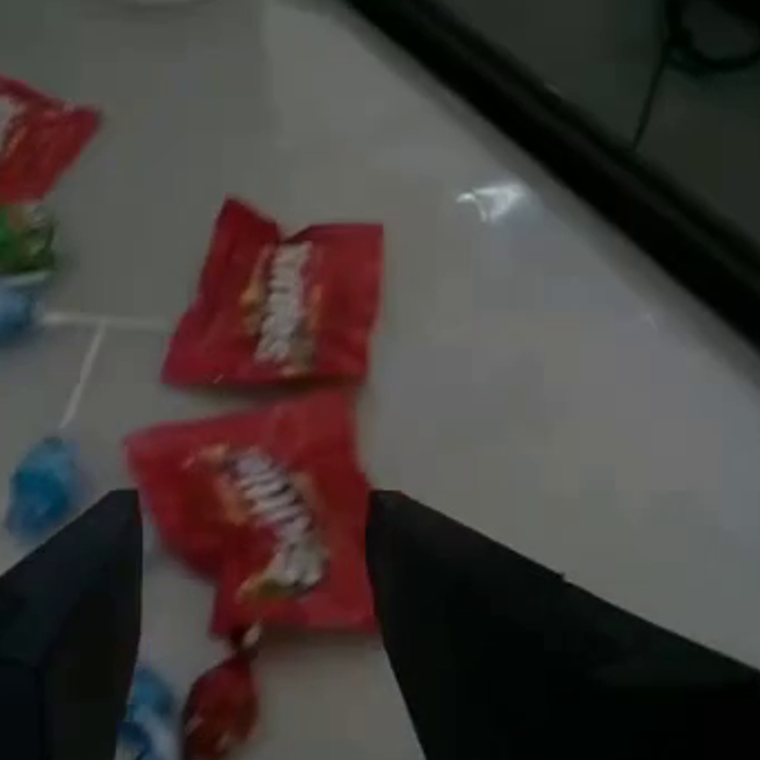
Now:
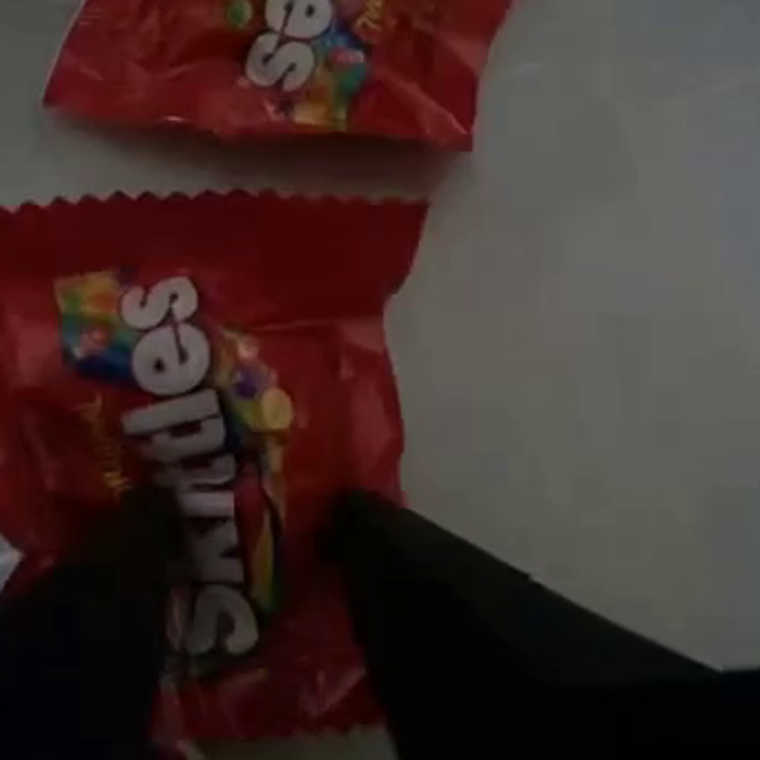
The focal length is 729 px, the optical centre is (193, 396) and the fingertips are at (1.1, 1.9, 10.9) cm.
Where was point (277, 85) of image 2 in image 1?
[272, 359]
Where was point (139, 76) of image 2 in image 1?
[209, 363]
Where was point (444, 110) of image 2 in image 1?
[352, 361]
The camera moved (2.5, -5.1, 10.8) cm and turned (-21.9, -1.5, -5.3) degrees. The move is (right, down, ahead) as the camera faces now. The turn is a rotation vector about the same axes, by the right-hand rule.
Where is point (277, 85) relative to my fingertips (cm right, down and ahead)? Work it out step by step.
Match in image 1: (272, 359)
Lens distortion: small
Corrected for the turn = (272, 359) rotated by (21.9, 1.5, 5.3) degrees = (318, 68)
Disparity in x = 318 - 277 = 41 px
Pixels from centre = 318 - 193 = 125 px
Depth = (focal length · move right - pixels from centre · move ahead) / disparity = (729 · 2.5 - 125 · 10.8) / 41 = (1822.5 - 1350) / 41 = 472.5 / 41 = 11.5 cm
Right of the camera = (x - centre x) · depth / focal length = (277 - 193) · 11.5 / 729 = 1.3 cm
Down from the camera = (y - centre y) · depth / focal length = (85 - 396) · 11.5 / 729 = -4.9 cm
From the fingertips = (right, down, depth) - fingertips = (1.3, -4.9, 11.5) - (1.1, 1.9, 10.9) = (0.2, -6.8, 0.6) cm
Between the fingers? no
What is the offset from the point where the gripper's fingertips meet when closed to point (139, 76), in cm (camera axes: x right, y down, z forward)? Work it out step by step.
Match in image 1: (209, 363)
Lens distortion: small
Corrected for the turn = (209, 363) rotated by (21.9, 1.5, 5.3) degrees = (248, 67)
Disparity in x = 248 - 139 = 109 px
Pixels from centre = 248 - 193 = 55 px
Depth = (focal length · move right - pixels from centre · move ahead) / disparity = (729 · 2.5 - 55 · 10.8) / 109 = (1822.5 - 594) / 109 = 1228.5 / 109 = 11.3 cm
Right of the camera = (x - centre x) · depth / focal length = (139 - 193) · 11.3 / 729 = -0.8 cm
Down from the camera = (y - centre y) · depth / focal length = (76 - 396) · 11.3 / 729 = -5.0 cm
From the fingertips = (right, down, depth) - fingertips = (-0.8, -5.0, 11.3) - (1.1, 1.9, 10.9) = (-1.9, -6.9, 0.4) cm
Between the fingers? no
